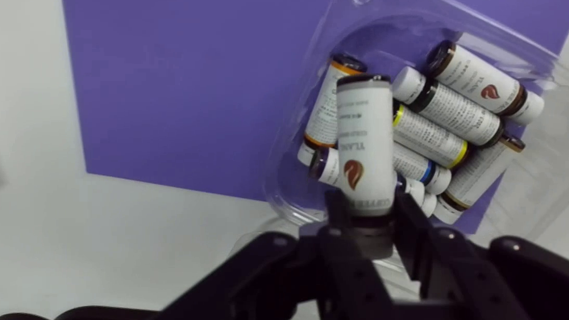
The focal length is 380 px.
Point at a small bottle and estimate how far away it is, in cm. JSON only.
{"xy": [457, 67], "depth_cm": 23.4}
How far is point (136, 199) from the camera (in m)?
0.321
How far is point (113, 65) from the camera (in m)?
0.266
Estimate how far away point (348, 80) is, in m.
0.159
